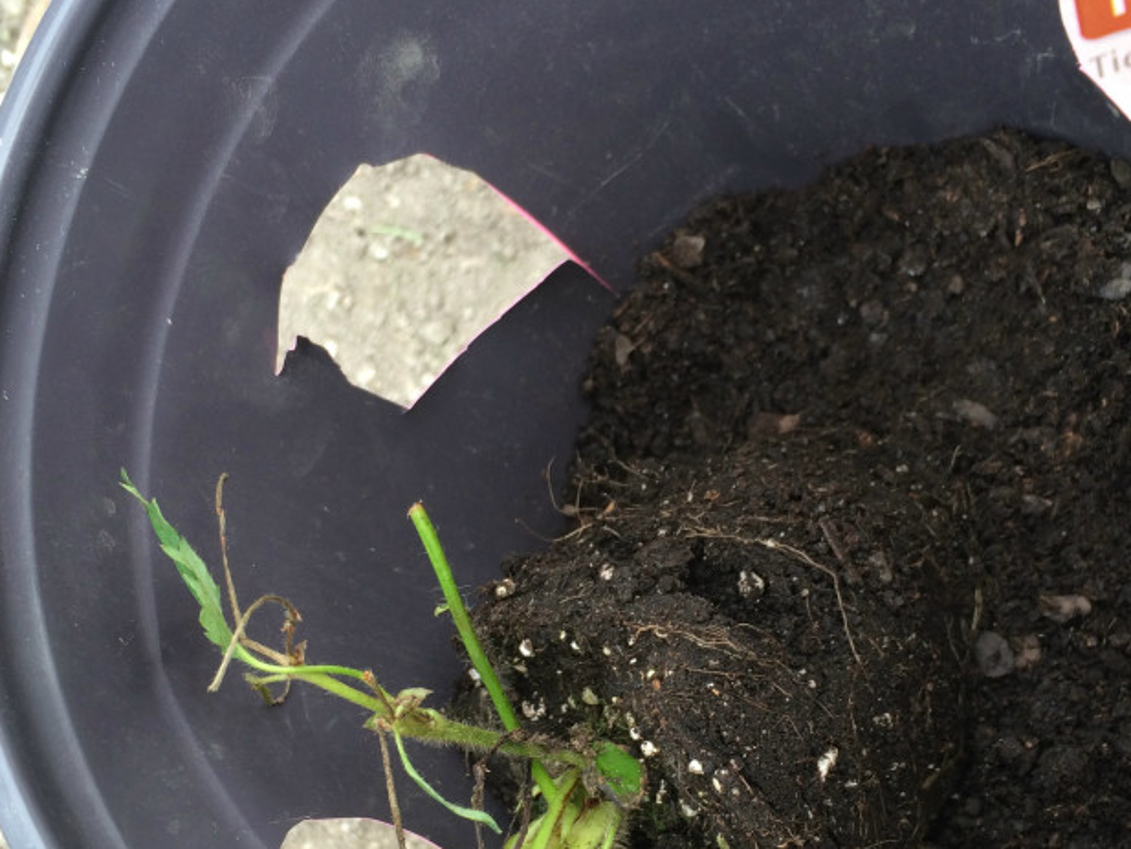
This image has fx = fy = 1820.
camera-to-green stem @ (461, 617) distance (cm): 36.8
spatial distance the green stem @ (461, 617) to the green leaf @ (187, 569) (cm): 5.7
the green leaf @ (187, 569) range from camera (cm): 34.0
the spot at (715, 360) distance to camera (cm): 45.5
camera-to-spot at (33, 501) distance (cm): 34.3
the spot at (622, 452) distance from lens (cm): 45.8
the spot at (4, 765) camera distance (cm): 32.6
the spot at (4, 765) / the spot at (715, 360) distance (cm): 20.7
